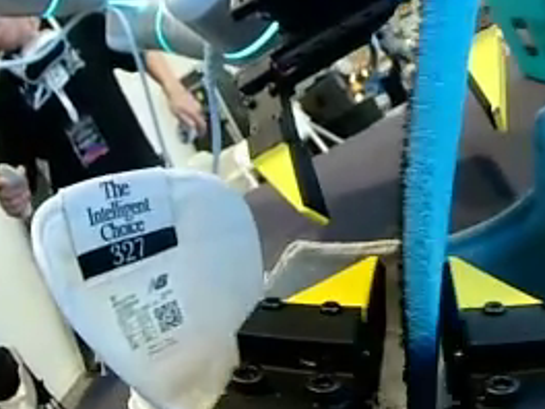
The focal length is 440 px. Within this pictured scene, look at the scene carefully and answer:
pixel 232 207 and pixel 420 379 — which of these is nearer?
pixel 420 379

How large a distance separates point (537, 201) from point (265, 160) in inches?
4.72

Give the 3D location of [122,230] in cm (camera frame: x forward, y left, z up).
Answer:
(14.0, 5.0, -1.1)

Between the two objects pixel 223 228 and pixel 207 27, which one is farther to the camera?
pixel 207 27

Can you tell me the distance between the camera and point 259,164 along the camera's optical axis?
202mm

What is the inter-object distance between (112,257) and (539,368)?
4.89 inches

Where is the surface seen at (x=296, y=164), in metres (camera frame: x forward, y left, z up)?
(0.194, -0.011, 0.018)

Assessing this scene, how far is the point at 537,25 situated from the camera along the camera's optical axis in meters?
0.39

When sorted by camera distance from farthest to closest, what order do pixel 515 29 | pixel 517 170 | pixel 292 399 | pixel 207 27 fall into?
pixel 515 29, pixel 207 27, pixel 517 170, pixel 292 399

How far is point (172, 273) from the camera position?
147 millimetres

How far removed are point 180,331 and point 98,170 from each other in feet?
3.84

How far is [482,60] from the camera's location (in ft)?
0.51

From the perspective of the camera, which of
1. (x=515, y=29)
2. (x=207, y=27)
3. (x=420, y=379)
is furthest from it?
(x=515, y=29)

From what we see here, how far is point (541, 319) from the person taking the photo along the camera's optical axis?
74mm

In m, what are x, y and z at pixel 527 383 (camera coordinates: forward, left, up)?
(0.065, -0.042, -0.035)

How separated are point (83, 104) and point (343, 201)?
917 mm

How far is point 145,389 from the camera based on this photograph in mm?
145

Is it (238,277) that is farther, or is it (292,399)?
(238,277)

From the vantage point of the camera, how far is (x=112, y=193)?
137mm

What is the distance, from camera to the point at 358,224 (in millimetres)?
455

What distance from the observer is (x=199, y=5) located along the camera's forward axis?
0.35 meters

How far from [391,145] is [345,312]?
0.59 m

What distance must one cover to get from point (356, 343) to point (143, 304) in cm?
8.8
